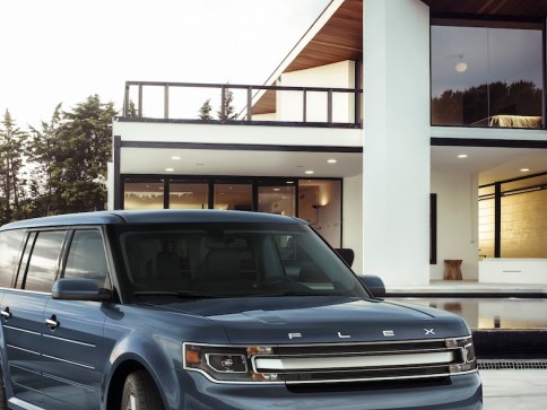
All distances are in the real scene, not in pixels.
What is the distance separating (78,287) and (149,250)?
534 mm

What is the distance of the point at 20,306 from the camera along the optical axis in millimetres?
5963

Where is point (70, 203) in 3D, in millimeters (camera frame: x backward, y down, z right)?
(-66249, -113, -16491)

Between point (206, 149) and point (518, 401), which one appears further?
point (206, 149)

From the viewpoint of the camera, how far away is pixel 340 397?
3.98m

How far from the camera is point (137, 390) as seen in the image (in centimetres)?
436

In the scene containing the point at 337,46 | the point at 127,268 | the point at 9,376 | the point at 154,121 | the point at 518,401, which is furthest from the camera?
the point at 337,46

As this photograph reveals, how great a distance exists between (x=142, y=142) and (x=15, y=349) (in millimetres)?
16586

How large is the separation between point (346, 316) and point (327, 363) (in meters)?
0.36

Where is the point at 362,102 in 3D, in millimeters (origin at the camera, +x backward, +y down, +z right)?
(-24771, -3009, 2589)

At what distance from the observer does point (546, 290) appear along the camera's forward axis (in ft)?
69.8

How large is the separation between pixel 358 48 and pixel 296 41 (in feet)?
7.55

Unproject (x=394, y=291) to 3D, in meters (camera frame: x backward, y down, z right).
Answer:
(-20.25, 2.13, 2.95)

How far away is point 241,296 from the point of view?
4873 mm

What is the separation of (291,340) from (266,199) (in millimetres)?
24964

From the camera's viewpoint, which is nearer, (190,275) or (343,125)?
(190,275)

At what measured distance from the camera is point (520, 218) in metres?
28.8

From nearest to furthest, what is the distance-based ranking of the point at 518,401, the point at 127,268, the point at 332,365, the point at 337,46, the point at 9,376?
the point at 332,365, the point at 127,268, the point at 9,376, the point at 518,401, the point at 337,46

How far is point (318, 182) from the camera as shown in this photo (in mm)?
29106

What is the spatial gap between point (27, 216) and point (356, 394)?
6724 cm

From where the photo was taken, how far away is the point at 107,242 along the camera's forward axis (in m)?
5.19

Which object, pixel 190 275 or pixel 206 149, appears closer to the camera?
pixel 190 275

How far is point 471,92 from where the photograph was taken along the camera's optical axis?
25.2 m
